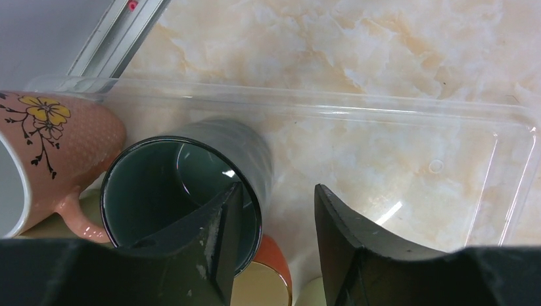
Out of the pink flowered cup seen at (52, 142) and point (195, 41), which one is the farther away?
Answer:
Point (195, 41) lies farther out.
Out of the orange cup seen at (274, 263) and the dark cup seen at (184, 182), which one is the farther away?
Answer:
The dark cup lies farther out.
Out of point (236, 241) and point (110, 144), which one is the farther away?
Answer:
Point (110, 144) lies farther out.
Point (221, 128) is how far from the dark cup seen at (184, 182)? I need it in centimeters.
Answer:
Approximately 7.0 cm.
Please report the distance between the lens and point (356, 81). I need it in centimeters.
Answer:
Around 20.5 cm.
I'd like the distance from the camera to point (434, 41). I need it in centimeters.
Answer:
Depth: 19.2 cm.
Measure how far point (219, 45) and point (356, 81) are from each other. I need it in centimeters.
Answer:
Estimated: 10.4 cm.
Give me the depth of point (221, 128). I need it in centimeters.
Answer:
Close to 19.2 cm.
